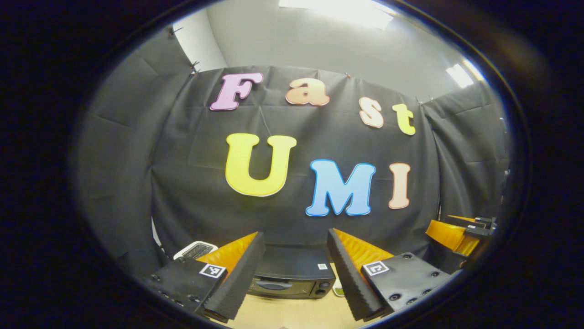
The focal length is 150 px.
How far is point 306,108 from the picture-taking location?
0.754 meters

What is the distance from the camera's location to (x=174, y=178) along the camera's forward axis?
2.063 feet

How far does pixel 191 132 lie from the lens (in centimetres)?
68.0

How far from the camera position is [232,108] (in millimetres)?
733

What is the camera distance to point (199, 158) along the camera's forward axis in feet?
2.188

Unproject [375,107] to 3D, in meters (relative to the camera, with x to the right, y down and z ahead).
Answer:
(0.569, -0.464, 0.795)

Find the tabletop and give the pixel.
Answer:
(292, 314)

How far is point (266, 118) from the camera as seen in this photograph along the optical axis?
2.408 feet

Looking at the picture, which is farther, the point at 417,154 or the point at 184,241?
the point at 417,154

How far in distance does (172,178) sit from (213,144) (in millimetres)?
348

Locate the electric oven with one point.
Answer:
(292, 278)

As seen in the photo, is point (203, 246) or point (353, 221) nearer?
point (203, 246)

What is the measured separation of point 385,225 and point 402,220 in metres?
0.167

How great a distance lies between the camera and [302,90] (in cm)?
78.1

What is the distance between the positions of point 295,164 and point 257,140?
23.4 cm

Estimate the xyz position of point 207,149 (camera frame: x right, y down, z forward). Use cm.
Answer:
(-44.8, -11.3, 68.0)

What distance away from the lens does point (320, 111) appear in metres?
0.754

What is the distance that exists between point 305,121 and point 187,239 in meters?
1.064
